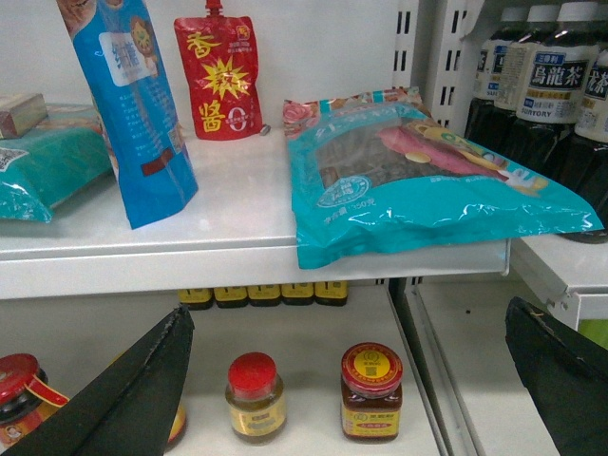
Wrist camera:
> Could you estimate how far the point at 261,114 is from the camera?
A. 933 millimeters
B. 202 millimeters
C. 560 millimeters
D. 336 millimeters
C. 560 millimeters
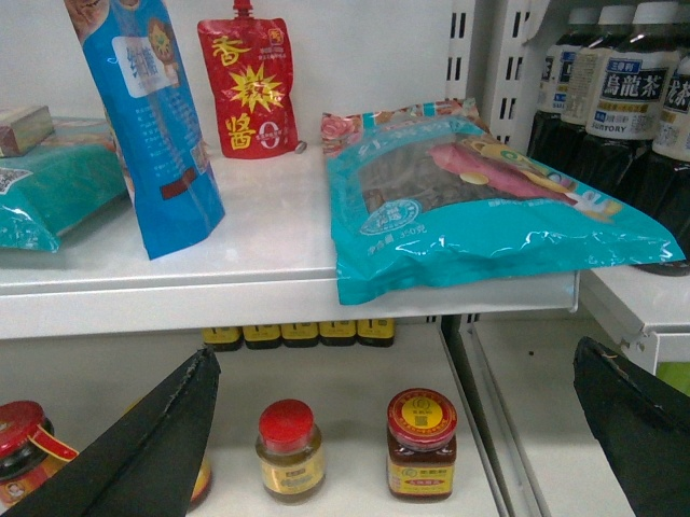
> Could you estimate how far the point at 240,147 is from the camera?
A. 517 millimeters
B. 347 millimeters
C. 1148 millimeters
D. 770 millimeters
A. 517 millimeters
